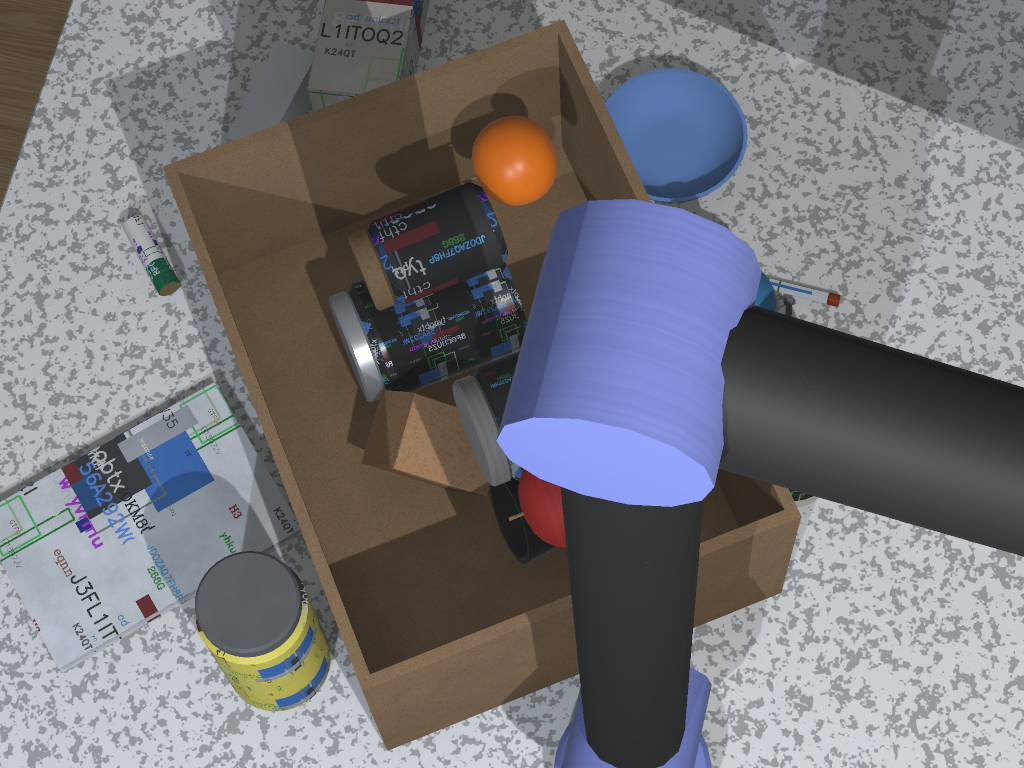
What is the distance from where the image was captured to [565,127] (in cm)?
163.8

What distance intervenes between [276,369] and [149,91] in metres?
0.266

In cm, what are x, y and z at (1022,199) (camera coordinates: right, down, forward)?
(38.9, -14.1, 165.3)

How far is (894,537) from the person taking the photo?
61.27 inches

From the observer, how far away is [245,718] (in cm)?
152.5

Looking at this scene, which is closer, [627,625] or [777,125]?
[627,625]

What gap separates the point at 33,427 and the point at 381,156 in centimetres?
32.9

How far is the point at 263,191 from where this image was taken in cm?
156.7

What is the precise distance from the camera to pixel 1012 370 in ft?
5.253

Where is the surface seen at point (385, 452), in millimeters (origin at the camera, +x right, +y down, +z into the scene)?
(-88, 48, 1515)

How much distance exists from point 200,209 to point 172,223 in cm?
12.4

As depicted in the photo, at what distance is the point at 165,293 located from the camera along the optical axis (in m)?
1.645

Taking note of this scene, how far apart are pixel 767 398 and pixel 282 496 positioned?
0.832 meters

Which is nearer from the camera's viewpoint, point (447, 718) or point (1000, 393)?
point (1000, 393)

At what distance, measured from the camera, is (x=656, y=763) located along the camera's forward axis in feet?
4.338

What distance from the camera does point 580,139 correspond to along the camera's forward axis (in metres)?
1.597

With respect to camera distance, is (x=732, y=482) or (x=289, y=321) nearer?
(x=732, y=482)
